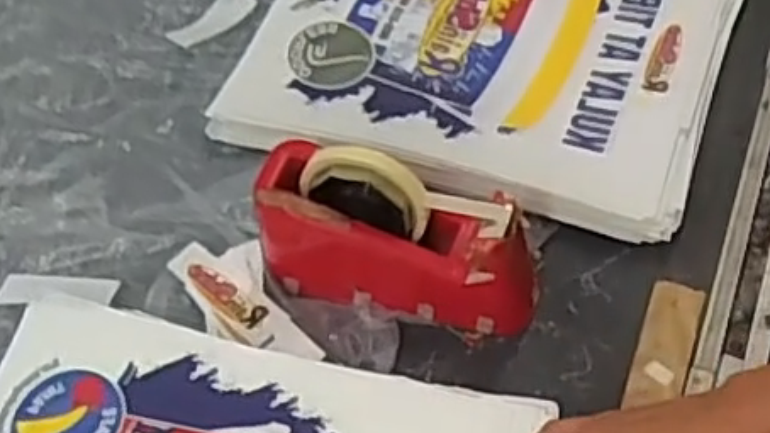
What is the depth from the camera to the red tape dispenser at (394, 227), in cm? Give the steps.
Opposite edges: (253, 205), (537, 269)
Actual size across the view ≈ 21.2 cm
Size in pixels = sqrt((537 - 253)^2 + (269 - 205)^2) = 291 px
Focal length ≈ 990 px
Depth = focal length * actual size / size in pixels = 990 * 21.2 / 291 = 72.1 cm
